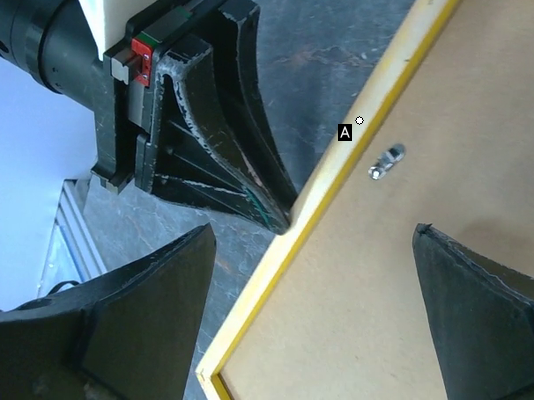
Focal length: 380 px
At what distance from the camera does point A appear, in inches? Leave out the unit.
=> 7.7
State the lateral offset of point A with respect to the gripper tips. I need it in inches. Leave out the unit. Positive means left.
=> -0.9
